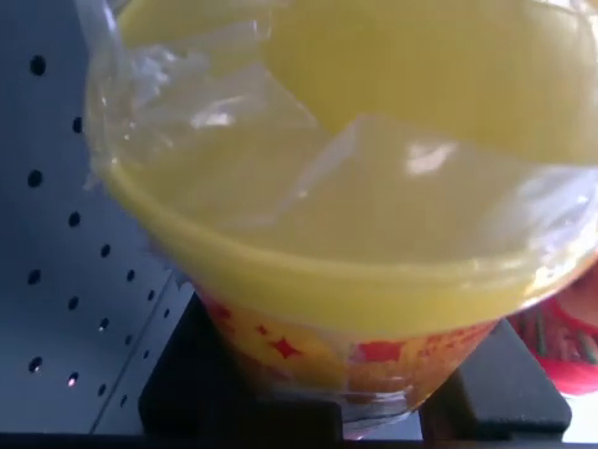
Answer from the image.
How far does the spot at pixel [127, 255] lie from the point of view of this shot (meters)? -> about 0.180 m
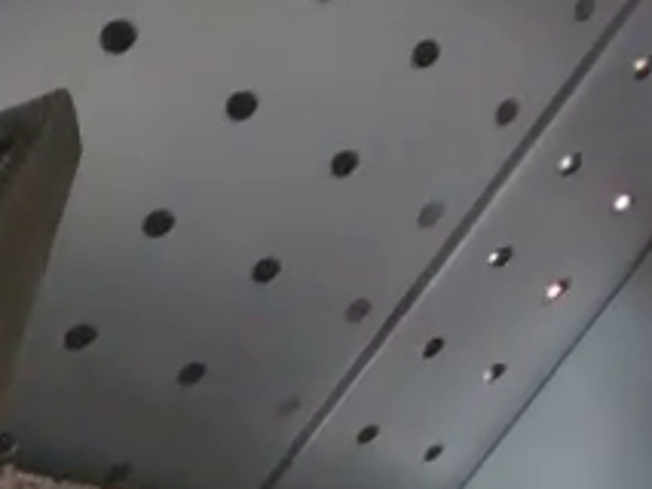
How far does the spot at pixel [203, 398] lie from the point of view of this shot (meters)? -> about 0.194 m
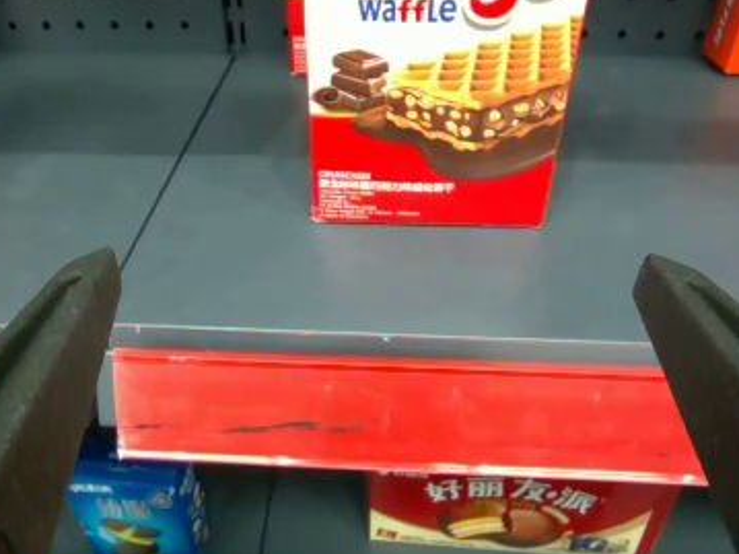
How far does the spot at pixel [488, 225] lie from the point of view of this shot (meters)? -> about 0.286 m
